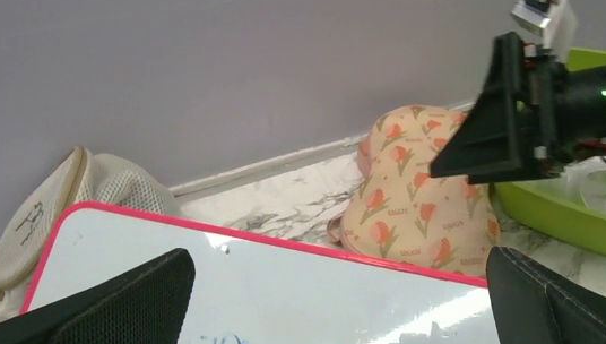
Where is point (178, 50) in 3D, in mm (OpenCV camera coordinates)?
(-136, -134, 573)

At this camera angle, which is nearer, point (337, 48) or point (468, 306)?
point (468, 306)

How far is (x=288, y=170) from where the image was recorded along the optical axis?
2.255 ft

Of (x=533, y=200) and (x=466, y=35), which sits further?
(x=466, y=35)

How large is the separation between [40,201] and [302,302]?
1.190 feet

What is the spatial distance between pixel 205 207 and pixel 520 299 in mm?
562

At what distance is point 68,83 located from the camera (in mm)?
557

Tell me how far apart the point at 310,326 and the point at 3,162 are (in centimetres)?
43.7

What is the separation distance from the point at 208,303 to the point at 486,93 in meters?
0.26

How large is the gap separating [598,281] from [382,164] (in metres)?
0.28

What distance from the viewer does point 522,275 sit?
0.372ft

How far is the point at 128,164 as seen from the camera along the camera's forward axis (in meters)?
0.56

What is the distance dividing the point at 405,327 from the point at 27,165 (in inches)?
19.08

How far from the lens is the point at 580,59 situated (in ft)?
2.30

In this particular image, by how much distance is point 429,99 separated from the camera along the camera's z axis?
741mm

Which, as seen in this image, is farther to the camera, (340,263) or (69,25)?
(69,25)

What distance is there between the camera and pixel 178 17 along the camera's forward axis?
0.55m

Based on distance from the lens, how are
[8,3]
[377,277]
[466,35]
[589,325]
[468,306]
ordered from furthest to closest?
[466,35], [8,3], [377,277], [468,306], [589,325]

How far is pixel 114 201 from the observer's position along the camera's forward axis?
52.0cm

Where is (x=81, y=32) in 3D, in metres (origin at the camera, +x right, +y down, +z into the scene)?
(-0.220, -0.140, 0.530)

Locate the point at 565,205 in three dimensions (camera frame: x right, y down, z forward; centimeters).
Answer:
(27.5, 3.5, 48.2)

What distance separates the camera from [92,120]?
59.0cm

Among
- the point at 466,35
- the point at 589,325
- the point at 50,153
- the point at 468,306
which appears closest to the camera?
the point at 589,325
